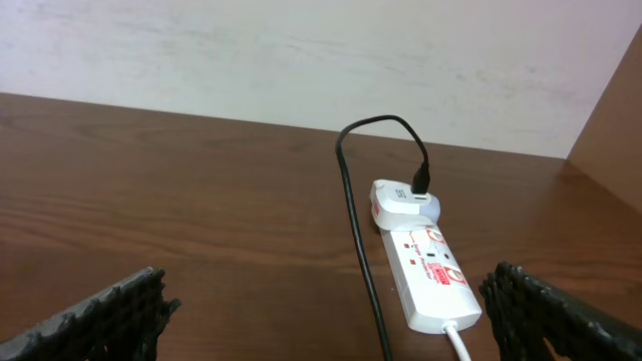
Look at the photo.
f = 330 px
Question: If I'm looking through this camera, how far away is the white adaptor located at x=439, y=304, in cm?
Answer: 27.3 centimetres

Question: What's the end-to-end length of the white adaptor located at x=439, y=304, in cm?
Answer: 15.5 centimetres

